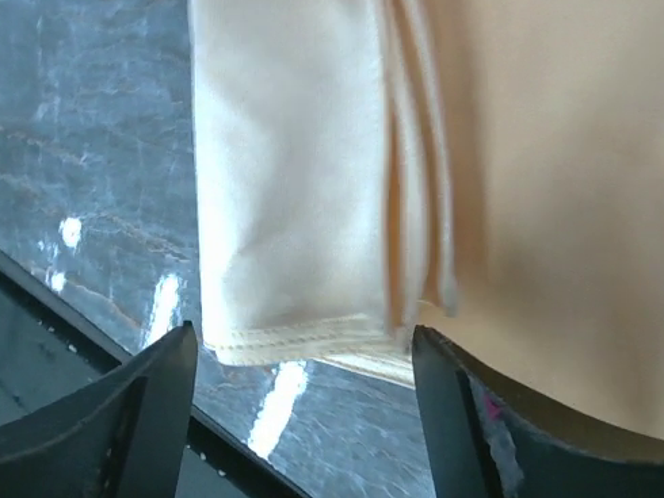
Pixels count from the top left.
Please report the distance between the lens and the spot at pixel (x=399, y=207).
The depth is 6.1 in.
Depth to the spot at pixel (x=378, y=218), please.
6.1 in.
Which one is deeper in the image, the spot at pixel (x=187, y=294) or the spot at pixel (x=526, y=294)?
The spot at pixel (x=187, y=294) is further away.
